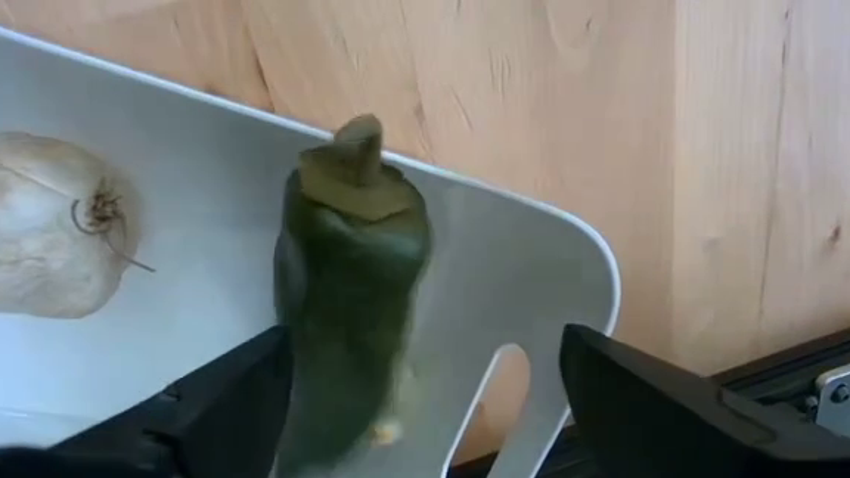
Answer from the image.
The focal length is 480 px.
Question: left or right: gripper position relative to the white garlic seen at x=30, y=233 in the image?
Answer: right

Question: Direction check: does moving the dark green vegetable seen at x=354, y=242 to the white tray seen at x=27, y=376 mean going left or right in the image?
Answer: left

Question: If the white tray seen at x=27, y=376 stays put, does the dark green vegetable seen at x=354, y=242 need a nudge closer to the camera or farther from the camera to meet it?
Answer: farther

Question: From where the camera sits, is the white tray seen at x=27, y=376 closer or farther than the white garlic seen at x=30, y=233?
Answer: farther

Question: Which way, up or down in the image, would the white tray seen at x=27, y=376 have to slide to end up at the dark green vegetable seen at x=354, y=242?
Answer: up

